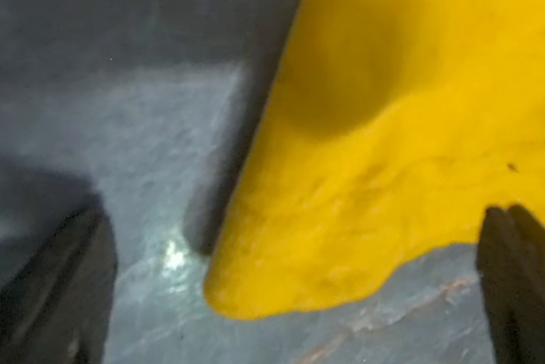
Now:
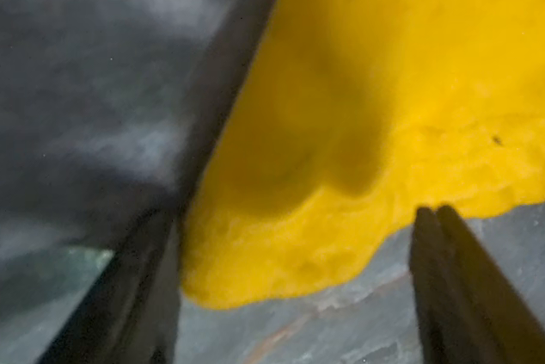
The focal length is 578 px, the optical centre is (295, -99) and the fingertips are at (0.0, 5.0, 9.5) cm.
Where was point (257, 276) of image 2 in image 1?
[279, 292]
